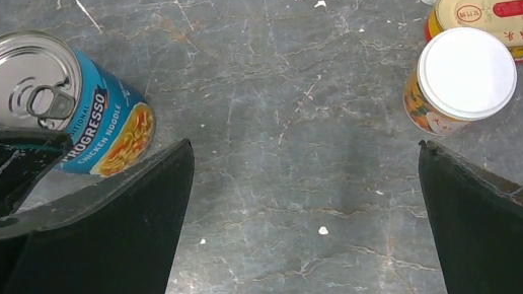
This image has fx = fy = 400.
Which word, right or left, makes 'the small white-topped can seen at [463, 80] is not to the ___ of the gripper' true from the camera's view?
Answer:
left
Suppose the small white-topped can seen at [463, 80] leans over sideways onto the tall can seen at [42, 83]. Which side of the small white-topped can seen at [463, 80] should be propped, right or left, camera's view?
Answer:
left
